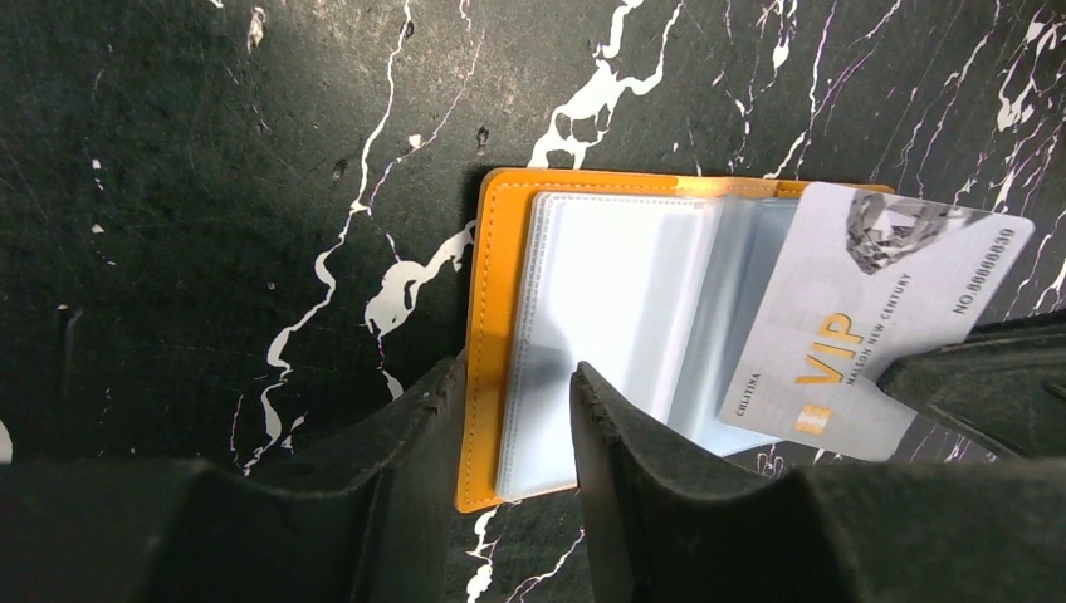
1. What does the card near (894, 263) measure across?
Maybe 4.9 centimetres.
